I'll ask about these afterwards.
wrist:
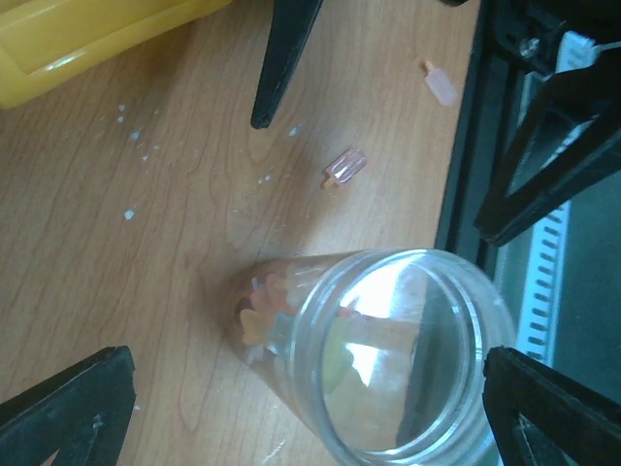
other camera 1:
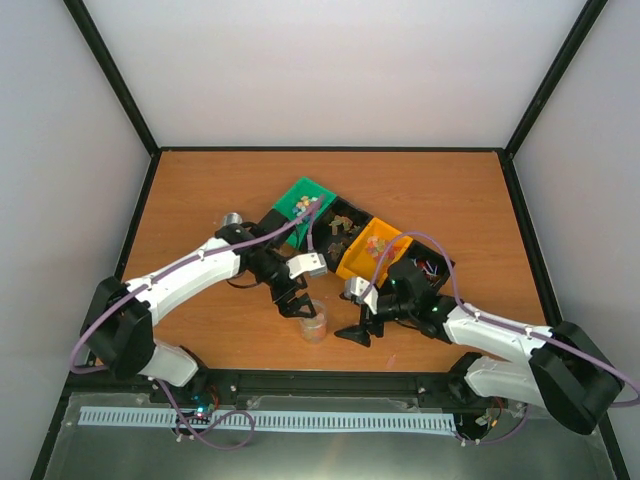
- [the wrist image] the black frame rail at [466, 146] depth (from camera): 28.5cm
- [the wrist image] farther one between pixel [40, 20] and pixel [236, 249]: Pixel [236, 249]
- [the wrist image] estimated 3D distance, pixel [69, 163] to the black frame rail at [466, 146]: 25.9cm
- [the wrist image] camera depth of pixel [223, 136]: 21.3cm
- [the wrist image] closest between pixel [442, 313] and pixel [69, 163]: Pixel [442, 313]
